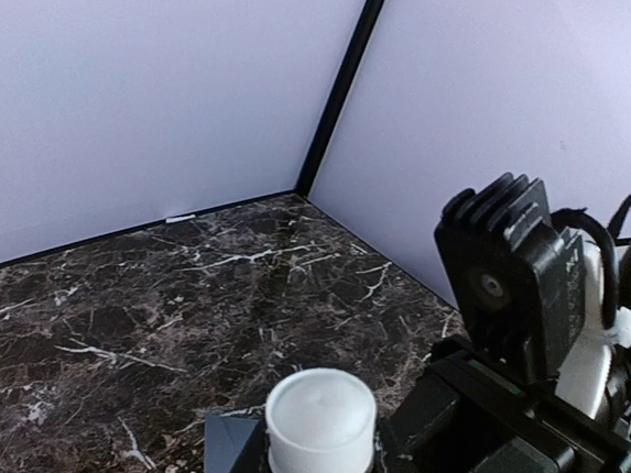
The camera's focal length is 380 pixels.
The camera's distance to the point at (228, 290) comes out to 0.57 meters.
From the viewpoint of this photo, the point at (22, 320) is 0.37 meters away.
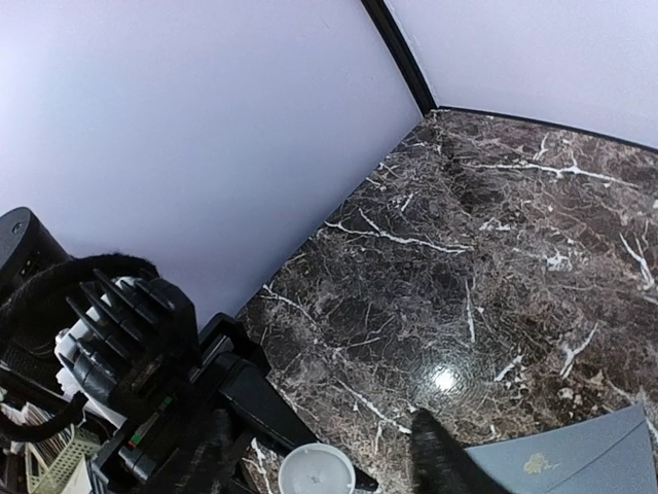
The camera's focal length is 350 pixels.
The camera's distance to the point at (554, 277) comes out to 0.35 meters.
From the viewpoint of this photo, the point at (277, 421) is 0.13 meters away.
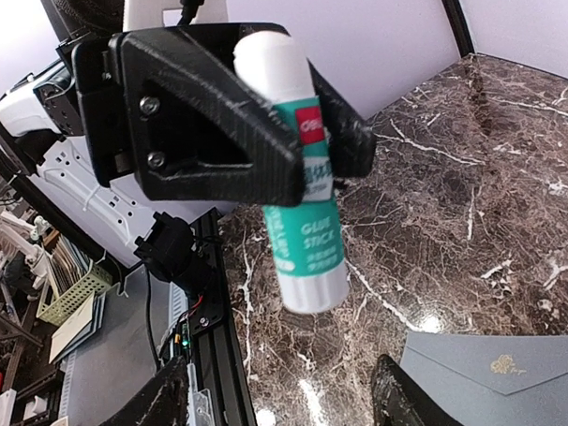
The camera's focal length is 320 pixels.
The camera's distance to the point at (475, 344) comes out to 0.25 meters.
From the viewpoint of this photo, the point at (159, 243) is 0.44 meters away.
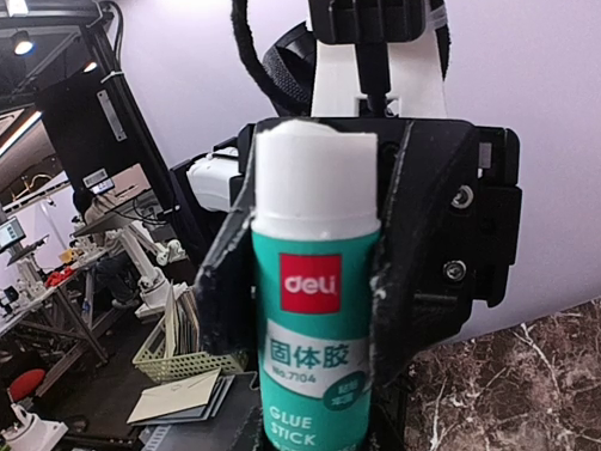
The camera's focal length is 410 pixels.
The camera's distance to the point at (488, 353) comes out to 0.55 meters.
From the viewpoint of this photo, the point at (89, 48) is 0.59 meters away.
